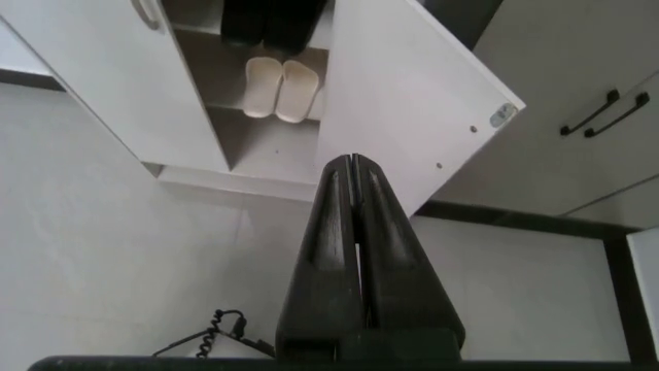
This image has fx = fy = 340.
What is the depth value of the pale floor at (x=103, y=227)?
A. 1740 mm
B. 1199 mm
B.
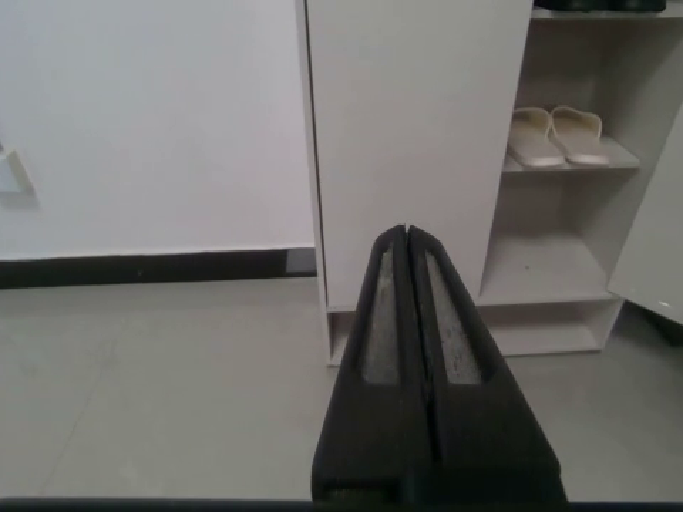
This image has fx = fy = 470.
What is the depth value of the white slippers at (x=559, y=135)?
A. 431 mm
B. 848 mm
B.
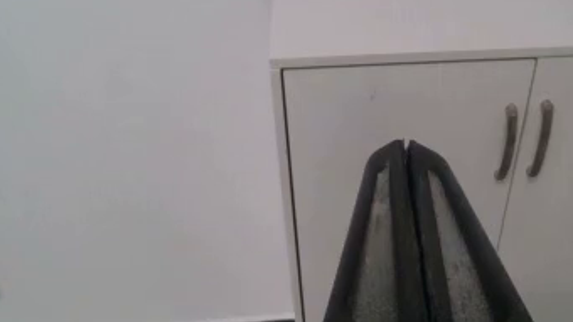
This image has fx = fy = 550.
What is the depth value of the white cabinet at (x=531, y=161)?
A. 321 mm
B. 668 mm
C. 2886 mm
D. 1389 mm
B.
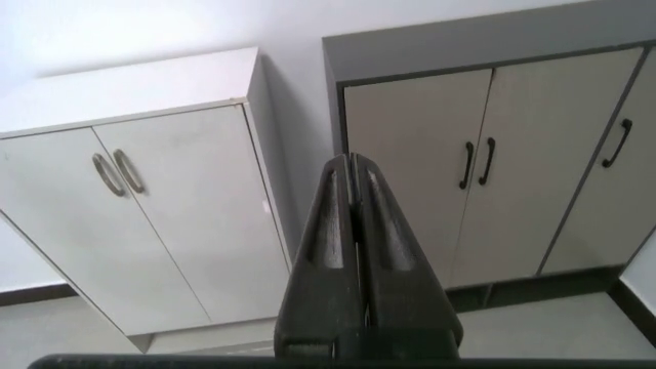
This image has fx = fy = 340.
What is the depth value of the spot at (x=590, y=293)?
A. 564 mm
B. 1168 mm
B.
